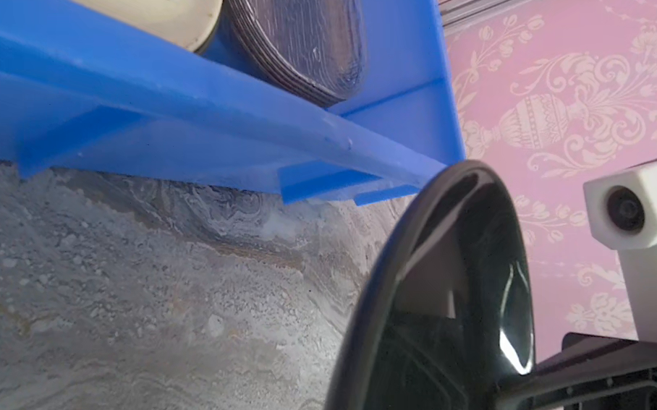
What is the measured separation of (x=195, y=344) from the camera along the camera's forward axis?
0.222m

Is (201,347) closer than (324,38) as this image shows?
Yes

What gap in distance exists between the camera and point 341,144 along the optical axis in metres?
0.170

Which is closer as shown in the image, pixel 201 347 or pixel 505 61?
pixel 201 347

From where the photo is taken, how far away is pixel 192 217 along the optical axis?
9.36 inches

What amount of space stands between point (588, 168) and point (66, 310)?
740 millimetres

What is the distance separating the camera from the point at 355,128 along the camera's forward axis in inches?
7.15

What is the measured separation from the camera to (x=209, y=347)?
22.9cm

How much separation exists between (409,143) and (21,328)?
0.848ft

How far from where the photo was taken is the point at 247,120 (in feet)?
0.422

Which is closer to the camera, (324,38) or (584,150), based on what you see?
(324,38)

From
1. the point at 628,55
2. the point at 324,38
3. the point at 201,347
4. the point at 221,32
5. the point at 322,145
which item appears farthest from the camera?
the point at 628,55

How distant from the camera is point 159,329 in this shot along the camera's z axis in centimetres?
20.7

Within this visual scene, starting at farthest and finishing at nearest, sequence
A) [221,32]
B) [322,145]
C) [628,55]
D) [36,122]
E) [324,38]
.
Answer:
1. [628,55]
2. [324,38]
3. [221,32]
4. [322,145]
5. [36,122]

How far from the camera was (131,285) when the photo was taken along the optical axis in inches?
7.86

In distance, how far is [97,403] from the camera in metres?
0.176

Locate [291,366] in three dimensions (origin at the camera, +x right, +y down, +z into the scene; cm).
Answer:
(-2.2, 8.8, 28.1)

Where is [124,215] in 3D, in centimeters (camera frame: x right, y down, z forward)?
(-8.6, 0.5, 20.4)

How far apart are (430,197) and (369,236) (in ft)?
0.998

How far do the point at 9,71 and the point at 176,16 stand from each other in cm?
14.2

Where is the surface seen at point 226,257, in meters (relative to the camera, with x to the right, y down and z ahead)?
(-0.054, 0.026, 0.254)

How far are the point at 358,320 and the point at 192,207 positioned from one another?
170 mm

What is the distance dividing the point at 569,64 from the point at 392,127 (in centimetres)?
53.3
